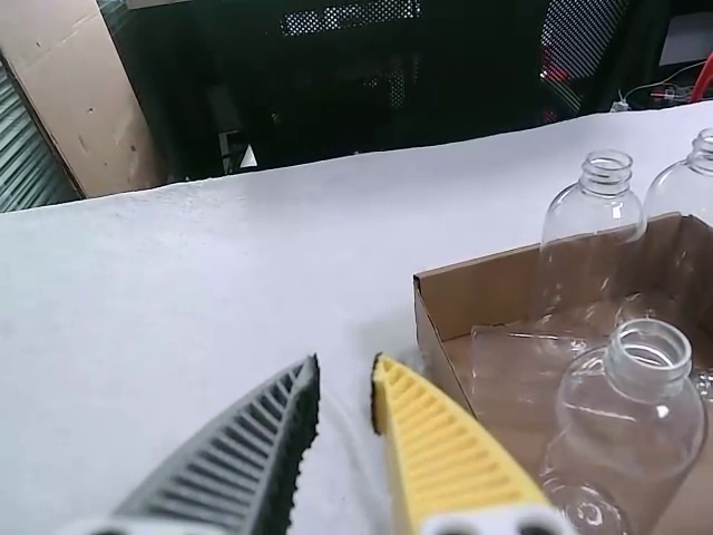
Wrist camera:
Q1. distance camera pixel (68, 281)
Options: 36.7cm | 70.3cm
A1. 36.7cm

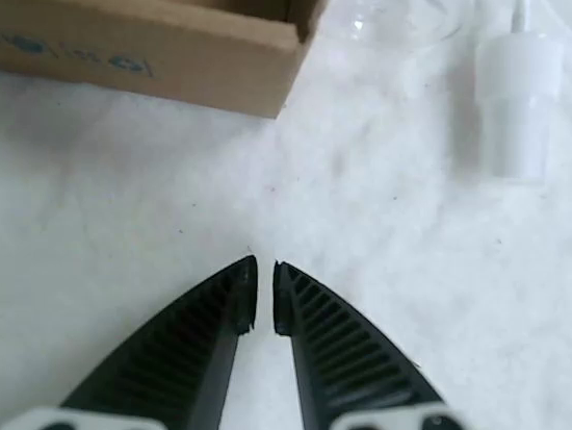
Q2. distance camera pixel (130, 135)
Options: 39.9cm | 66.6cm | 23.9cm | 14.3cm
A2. 14.3cm

